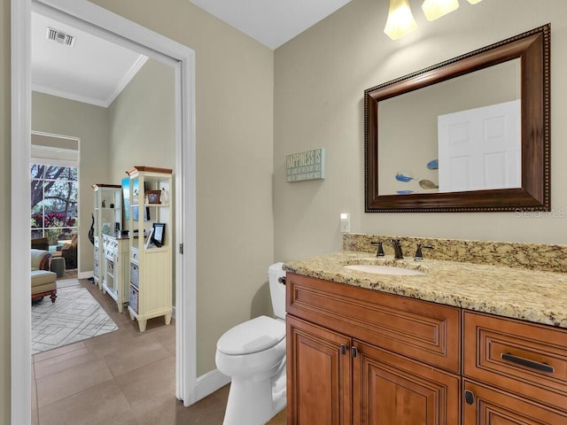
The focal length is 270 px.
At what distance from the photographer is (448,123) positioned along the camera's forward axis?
4.59 ft

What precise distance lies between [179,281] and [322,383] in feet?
3.59

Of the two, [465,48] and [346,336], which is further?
[465,48]

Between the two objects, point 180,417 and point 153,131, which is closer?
point 180,417

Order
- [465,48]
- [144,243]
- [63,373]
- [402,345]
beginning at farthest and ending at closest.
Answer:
[144,243] → [63,373] → [465,48] → [402,345]

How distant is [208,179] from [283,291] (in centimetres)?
94

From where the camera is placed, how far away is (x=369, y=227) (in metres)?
1.71

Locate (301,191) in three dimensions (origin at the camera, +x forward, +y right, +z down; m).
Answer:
(2.09, 0.14, -0.16)

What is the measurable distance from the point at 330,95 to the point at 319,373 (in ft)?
5.53

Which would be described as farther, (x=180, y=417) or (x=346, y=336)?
(x=180, y=417)

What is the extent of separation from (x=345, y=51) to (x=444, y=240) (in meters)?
1.35

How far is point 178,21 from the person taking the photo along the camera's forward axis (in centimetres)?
173

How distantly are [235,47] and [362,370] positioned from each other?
7.24ft

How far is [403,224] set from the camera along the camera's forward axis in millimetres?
1569

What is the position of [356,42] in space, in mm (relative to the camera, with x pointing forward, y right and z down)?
(1756, 472, -1095)

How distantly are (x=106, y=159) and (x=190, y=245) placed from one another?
4.61m

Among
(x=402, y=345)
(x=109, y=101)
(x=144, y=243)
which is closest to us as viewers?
(x=402, y=345)

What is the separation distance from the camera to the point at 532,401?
0.70m

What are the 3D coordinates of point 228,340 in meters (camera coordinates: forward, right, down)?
(1.53, -0.31, 0.72)

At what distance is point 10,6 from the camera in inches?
46.9

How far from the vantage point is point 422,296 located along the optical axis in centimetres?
87

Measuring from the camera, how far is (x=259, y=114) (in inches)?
87.4

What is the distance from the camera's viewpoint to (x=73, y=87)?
4.45 metres
